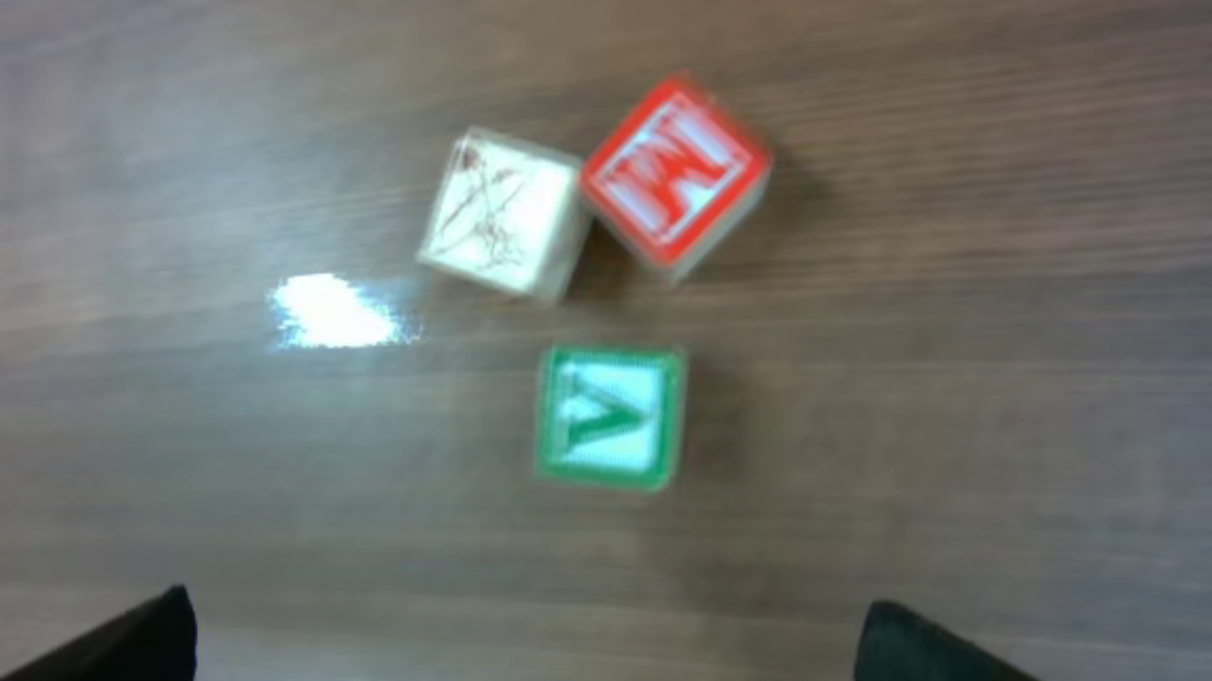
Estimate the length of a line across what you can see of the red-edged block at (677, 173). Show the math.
Actual size ~ 3.3 cm
Edges: (619, 232), (732, 119)
Size in pixels = sqrt((732 - 619)**2 + (232 - 119)**2) = 160 px
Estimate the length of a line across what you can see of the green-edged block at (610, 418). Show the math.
Actual size ~ 3.0 cm
Edges: (608, 485), (614, 350)
Size in pixels = sqrt((614 - 608)**2 + (485 - 350)**2) = 135 px
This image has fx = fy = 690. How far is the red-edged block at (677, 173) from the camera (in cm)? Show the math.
Depth = focal length * actual size / size in pixels = 690 * 3.3 / 160 = 14.2 cm
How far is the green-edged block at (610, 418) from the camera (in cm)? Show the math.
Depth = focal length * actual size / size in pixels = 690 * 3.0 / 135 = 15.3 cm
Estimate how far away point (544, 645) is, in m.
0.19
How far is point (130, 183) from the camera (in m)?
0.22
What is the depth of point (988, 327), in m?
0.16
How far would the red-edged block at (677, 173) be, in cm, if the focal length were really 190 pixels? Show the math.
Depth = focal length * actual size / size in pixels = 190 * 3.3 / 160 = 3.9 cm
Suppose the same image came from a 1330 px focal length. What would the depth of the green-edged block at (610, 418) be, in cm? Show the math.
Depth = focal length * actual size / size in pixels = 1330 * 3.0 / 135 = 29.6 cm
